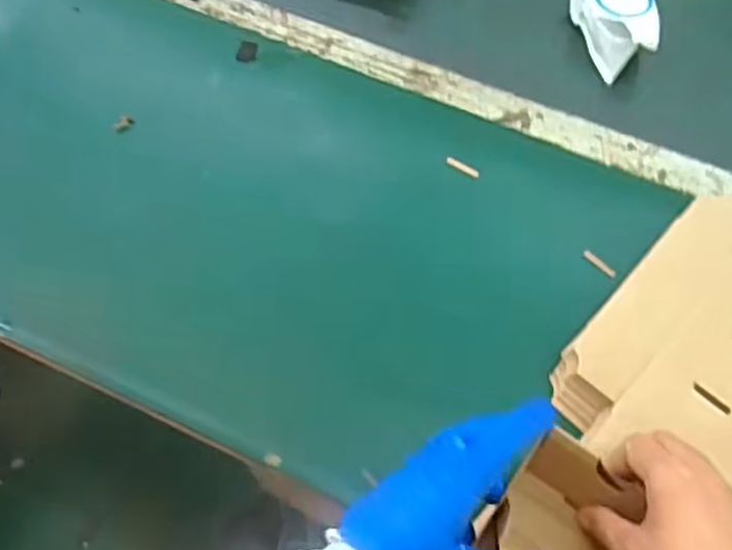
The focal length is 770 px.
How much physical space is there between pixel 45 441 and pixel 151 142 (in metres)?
0.824

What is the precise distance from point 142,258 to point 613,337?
37.1 centimetres

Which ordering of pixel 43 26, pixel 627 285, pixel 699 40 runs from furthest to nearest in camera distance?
pixel 699 40 → pixel 43 26 → pixel 627 285

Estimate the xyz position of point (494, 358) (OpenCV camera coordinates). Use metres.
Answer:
(0.102, 0.065, 0.604)

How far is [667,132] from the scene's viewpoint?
98.5 centimetres

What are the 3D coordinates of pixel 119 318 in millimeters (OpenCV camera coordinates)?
(-192, 34, 606)

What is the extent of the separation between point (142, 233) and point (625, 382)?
393mm

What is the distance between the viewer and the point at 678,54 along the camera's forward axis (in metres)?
0.953

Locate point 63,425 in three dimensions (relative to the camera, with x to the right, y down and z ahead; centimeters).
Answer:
(-50.7, 25.2, 131.8)

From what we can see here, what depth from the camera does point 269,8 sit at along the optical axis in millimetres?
747

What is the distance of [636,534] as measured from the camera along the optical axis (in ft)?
1.408

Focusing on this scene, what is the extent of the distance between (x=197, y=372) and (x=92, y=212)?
176mm

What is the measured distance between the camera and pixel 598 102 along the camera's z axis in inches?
28.85

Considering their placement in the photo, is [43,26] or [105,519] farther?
[105,519]

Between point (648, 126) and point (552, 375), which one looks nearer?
point (552, 375)

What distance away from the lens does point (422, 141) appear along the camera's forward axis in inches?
26.53

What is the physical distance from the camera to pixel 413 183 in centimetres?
65.4

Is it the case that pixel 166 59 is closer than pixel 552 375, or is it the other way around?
pixel 552 375

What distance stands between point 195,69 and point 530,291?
0.367m

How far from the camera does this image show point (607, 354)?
1.808 ft

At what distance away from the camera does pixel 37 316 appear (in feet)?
2.000

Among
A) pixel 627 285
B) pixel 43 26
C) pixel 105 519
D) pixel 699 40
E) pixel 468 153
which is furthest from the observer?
pixel 105 519

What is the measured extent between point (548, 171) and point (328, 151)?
0.630ft
